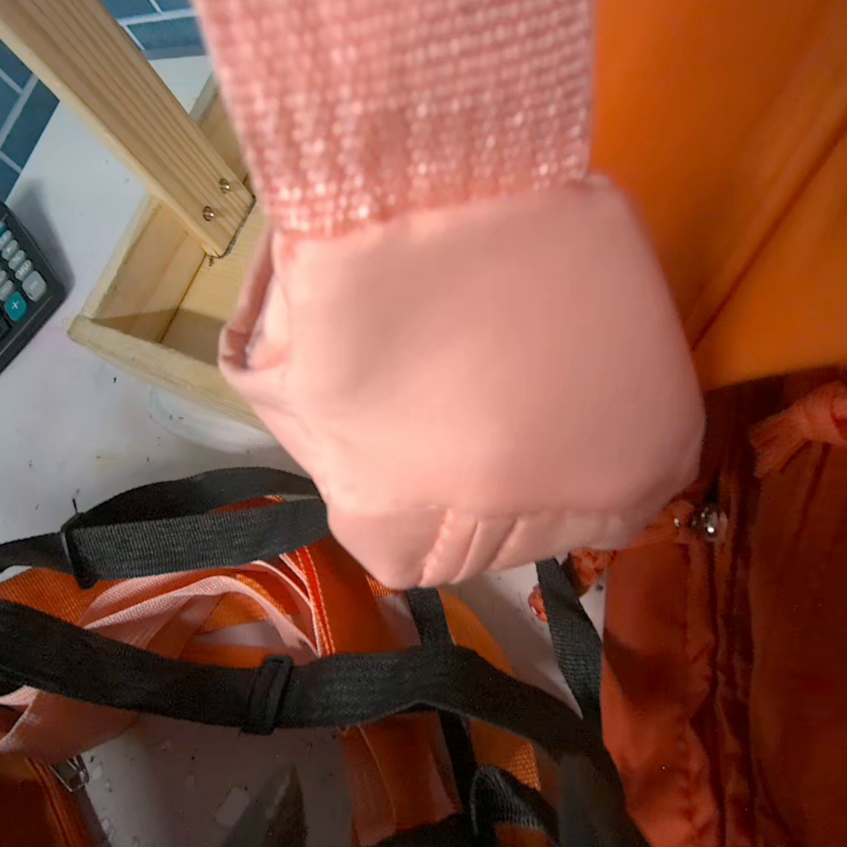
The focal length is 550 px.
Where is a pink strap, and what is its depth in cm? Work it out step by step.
Position in the image: (400, 75)
Endpoints: (222, 97), (590, 97)
Apparent span = 590 - 222 = 368 px
Real span: about 3.3 cm
Distance = focal length * real span / apparent span = 550 * 3.3 / 368 = 4.9 cm
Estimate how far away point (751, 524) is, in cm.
15.8
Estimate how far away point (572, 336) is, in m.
0.06
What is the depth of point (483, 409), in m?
0.07
